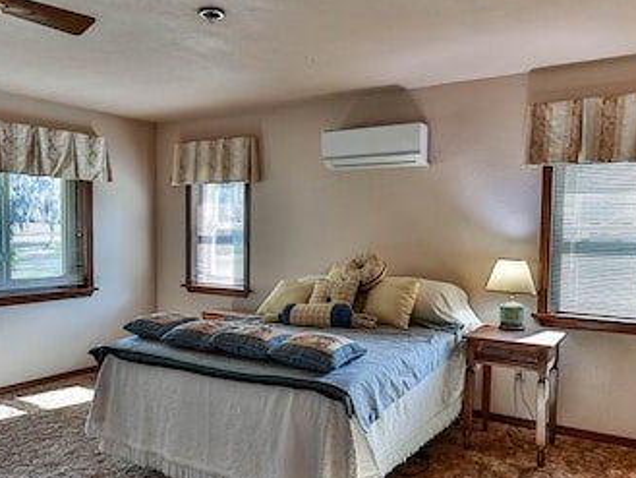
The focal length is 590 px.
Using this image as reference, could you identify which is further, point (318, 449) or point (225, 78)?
point (225, 78)

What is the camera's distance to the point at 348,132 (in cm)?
445

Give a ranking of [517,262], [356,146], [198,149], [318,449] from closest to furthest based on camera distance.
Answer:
[318,449] < [517,262] < [356,146] < [198,149]

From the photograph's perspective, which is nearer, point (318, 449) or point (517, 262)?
point (318, 449)

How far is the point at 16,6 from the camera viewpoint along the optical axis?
2.17 metres

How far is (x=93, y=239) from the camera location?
5.19 meters

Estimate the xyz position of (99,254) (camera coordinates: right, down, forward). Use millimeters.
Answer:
(-2007, 146, 5255)

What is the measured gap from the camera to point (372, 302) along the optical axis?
3.88m

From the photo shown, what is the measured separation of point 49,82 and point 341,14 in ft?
7.96

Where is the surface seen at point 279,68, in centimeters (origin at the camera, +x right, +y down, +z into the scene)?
(-26, -110, 385)

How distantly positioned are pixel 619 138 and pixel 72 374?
460cm

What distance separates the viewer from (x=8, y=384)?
14.9 ft

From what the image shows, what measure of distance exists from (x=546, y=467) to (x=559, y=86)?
2.36 metres

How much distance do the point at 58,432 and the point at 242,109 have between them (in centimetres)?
298

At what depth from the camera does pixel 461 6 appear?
112 inches

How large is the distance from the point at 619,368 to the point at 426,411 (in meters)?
1.35

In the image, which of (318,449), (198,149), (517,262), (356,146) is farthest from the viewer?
(198,149)

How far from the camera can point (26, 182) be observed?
4.76m

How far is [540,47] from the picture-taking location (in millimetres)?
3475

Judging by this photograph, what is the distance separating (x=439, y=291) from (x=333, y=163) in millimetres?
1344

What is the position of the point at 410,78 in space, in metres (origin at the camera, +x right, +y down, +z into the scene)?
(0.63, -1.10, 4.14)

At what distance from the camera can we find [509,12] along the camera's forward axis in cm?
292

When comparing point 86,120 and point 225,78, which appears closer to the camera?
point 225,78
